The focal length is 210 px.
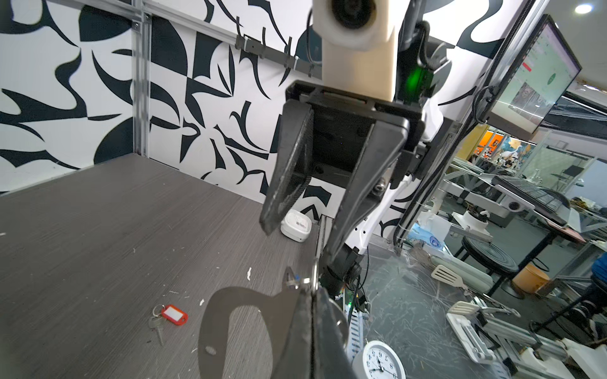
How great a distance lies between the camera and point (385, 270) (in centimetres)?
66.8

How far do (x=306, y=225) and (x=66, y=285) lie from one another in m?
0.516

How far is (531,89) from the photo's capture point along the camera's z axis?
0.527 metres

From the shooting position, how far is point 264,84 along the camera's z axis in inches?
26.97

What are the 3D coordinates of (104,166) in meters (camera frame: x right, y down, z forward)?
(-0.638, -0.041, 0.652)

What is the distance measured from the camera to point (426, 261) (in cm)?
74.9

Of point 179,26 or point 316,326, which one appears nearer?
point 316,326

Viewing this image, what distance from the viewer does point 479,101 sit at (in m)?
0.497

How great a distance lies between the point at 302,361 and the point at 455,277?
0.825 meters

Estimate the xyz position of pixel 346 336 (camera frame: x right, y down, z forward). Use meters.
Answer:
(0.076, 0.317, 0.462)

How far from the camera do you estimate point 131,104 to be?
2.395 ft

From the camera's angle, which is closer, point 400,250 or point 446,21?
point 446,21

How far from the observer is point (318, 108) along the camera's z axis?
0.464 feet

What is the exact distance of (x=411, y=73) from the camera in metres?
0.208

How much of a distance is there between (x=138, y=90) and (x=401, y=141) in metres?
0.914

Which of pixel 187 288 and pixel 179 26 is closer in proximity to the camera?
pixel 187 288

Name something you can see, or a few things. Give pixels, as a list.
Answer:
- keyring (174, 315)

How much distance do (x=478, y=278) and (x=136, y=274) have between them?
3.004ft
